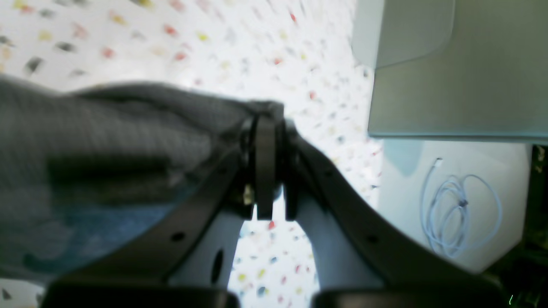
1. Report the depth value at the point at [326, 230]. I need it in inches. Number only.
2.8
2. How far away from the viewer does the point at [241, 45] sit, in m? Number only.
0.248
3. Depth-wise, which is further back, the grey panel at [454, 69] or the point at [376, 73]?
point at [376, 73]
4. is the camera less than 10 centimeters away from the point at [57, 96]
no
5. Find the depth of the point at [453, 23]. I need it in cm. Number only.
27.8
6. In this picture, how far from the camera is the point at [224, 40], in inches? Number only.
9.4
